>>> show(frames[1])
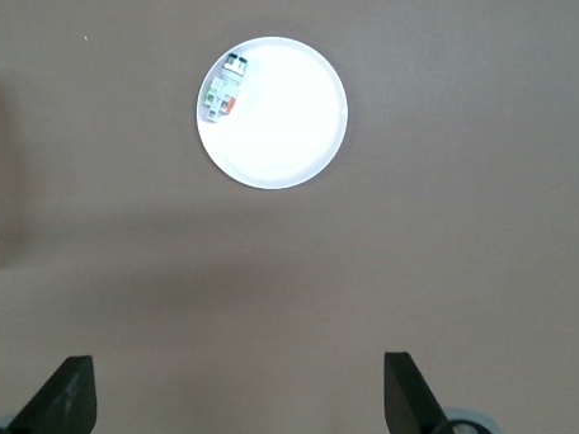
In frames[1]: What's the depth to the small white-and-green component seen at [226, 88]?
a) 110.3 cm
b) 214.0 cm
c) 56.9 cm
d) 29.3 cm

c) 56.9 cm

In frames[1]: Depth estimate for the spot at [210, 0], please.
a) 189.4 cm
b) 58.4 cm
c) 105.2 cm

b) 58.4 cm

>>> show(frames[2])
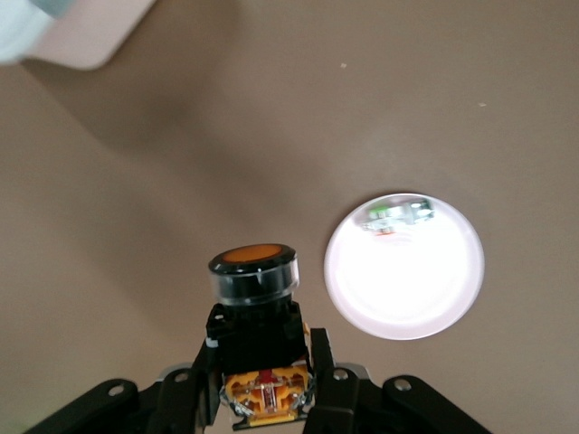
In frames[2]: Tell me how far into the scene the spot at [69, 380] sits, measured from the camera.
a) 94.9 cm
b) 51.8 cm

b) 51.8 cm

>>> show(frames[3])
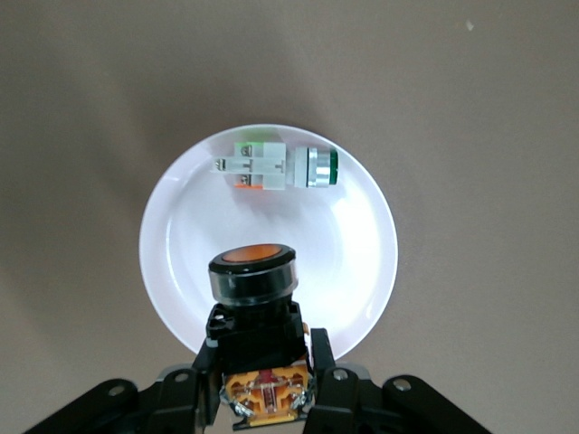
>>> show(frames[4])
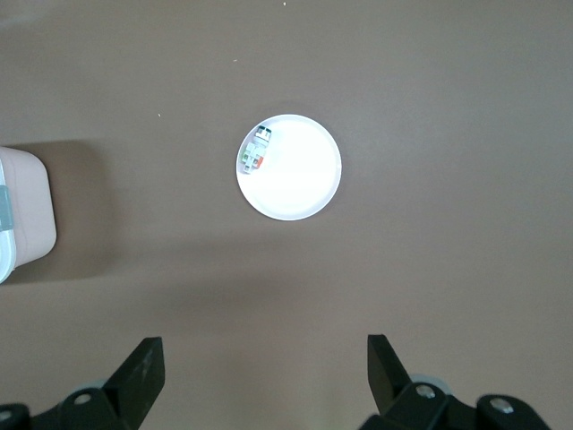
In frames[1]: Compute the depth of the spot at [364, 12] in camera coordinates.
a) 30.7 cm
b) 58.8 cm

b) 58.8 cm

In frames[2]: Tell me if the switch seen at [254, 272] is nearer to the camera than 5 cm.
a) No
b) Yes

a) No

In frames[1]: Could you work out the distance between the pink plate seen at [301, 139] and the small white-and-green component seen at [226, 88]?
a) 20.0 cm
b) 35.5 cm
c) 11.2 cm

c) 11.2 cm

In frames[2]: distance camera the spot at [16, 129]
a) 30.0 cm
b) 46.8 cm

b) 46.8 cm

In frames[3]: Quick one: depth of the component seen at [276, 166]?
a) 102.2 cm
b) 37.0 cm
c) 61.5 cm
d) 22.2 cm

d) 22.2 cm

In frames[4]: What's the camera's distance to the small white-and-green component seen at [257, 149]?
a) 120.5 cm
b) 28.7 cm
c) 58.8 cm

c) 58.8 cm

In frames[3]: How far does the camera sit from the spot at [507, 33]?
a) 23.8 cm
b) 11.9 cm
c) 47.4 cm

a) 23.8 cm

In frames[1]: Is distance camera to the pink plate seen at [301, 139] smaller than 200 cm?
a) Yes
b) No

a) Yes

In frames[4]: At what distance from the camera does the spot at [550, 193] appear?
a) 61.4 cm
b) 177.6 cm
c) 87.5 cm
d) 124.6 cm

a) 61.4 cm

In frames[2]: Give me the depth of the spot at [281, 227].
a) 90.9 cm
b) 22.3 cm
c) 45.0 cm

c) 45.0 cm

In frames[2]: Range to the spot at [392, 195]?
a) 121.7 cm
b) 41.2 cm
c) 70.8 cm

b) 41.2 cm

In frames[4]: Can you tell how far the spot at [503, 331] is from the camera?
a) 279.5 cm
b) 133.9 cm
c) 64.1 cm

c) 64.1 cm

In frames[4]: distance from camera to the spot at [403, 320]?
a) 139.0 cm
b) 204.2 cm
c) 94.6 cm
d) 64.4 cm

d) 64.4 cm

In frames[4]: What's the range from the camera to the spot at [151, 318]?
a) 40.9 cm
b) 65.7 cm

b) 65.7 cm

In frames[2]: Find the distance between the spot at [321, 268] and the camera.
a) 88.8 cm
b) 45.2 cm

b) 45.2 cm

